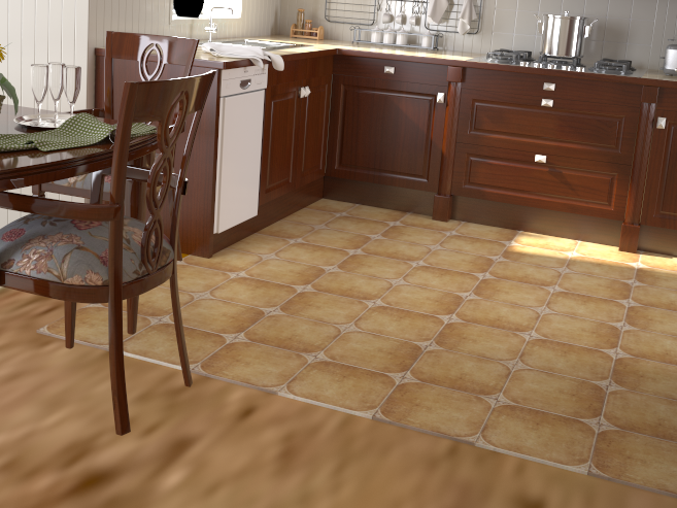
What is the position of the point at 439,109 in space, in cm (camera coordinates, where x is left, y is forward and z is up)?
(-50, 452, 72)

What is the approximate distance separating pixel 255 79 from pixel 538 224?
1.61 meters

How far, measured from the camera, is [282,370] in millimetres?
2771

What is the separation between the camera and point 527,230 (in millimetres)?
4538

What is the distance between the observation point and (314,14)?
5228 millimetres

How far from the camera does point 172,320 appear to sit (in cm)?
307

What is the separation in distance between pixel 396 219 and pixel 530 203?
0.66m

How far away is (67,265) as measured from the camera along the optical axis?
6.12 feet

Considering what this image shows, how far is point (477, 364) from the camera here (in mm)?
2936

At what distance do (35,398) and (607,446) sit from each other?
1.53 m

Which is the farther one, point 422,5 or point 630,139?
point 422,5

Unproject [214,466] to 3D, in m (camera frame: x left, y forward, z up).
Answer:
(0.30, 2.24, -0.51)

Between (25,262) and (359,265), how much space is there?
2.06 meters

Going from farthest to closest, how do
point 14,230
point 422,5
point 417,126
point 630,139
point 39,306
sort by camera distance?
1. point 422,5
2. point 417,126
3. point 630,139
4. point 39,306
5. point 14,230

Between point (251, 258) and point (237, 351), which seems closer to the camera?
point (237, 351)

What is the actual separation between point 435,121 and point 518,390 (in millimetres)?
2057

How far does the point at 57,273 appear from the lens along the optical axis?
73.5 inches

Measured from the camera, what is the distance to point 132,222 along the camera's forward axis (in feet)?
6.70

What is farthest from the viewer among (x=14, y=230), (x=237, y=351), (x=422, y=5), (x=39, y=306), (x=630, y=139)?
(x=422, y=5)

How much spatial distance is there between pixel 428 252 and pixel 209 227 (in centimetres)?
99

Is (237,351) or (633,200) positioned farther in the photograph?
(633,200)

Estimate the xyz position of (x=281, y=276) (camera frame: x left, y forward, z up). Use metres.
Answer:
(0.22, 3.60, -0.09)

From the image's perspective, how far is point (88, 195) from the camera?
105 inches
